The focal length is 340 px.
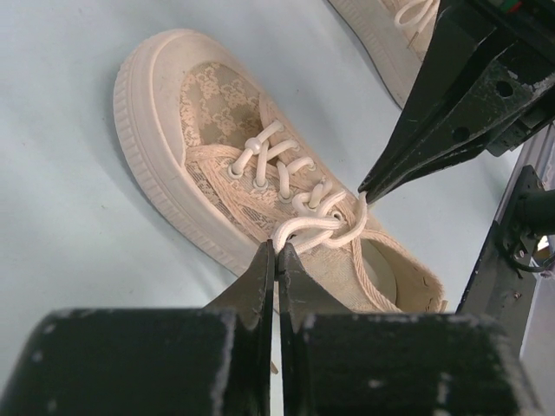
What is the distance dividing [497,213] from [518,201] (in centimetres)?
4.9

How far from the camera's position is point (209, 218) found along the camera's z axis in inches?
7.42

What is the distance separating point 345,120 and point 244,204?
0.182 m

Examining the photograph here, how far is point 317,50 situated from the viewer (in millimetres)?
323

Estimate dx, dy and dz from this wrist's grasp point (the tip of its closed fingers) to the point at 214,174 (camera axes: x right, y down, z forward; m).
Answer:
(-0.034, -0.037, 0.033)

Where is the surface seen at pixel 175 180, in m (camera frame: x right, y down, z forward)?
(-0.056, -0.016, 0.181)

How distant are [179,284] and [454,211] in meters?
0.336

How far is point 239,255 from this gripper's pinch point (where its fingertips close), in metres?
0.059

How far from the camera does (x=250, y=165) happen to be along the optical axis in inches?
7.52

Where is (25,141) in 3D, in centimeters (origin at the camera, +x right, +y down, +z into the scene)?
(-13.6, -3.7, 17.8)

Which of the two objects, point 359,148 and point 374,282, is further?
point 359,148

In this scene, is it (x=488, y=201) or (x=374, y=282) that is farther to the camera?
(x=488, y=201)

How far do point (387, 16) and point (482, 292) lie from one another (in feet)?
1.067

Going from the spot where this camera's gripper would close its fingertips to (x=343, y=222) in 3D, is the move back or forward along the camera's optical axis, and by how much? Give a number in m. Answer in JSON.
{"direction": "forward", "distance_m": 0.045}

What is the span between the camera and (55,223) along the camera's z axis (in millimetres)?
178

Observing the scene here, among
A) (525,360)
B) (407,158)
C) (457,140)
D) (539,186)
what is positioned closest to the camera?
(457,140)

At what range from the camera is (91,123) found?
0.650ft

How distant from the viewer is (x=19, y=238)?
169mm

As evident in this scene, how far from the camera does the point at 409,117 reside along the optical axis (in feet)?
0.600

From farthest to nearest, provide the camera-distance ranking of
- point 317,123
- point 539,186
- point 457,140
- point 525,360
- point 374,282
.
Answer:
point 539,186 > point 525,360 > point 317,123 > point 374,282 > point 457,140

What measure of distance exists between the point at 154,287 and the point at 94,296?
0.032 metres

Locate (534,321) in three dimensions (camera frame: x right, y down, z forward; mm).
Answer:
(346, 151, 456)

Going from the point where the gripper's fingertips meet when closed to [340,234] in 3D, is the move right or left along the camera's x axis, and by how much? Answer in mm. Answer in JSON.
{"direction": "right", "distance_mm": 35}

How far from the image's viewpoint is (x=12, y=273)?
165mm

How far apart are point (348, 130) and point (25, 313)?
27.9 cm

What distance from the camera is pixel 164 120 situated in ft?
0.572

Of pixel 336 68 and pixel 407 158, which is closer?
pixel 407 158
